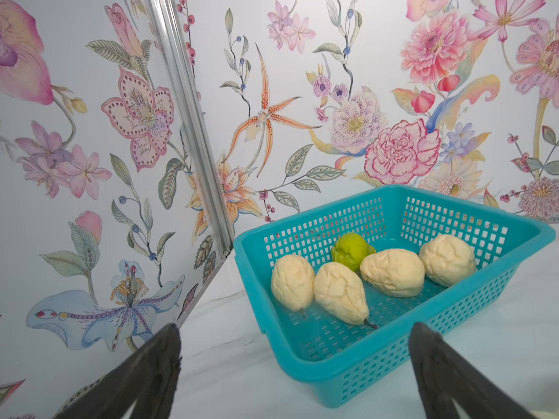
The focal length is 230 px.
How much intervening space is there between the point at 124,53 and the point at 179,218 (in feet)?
0.95

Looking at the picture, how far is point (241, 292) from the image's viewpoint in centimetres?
42.6

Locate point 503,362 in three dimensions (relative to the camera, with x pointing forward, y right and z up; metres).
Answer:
(0.237, 0.240, -0.153)

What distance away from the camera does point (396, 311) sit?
12.68 inches

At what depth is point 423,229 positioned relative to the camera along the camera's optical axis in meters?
0.41

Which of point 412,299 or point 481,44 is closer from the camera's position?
point 412,299

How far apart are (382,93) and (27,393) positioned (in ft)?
2.15

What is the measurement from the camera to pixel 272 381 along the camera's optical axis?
0.889 feet

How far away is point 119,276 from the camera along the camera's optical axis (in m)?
0.38

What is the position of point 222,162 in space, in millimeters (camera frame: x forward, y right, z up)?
(586, -137, 110)

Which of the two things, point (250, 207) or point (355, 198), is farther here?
point (250, 207)

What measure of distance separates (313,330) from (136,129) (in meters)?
0.43

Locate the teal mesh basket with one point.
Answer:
(330, 369)

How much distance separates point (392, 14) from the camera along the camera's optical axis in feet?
1.35

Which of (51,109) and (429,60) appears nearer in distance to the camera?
(51,109)

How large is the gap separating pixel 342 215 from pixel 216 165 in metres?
0.33

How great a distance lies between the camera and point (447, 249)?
0.32 m

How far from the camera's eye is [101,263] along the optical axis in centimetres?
35.8
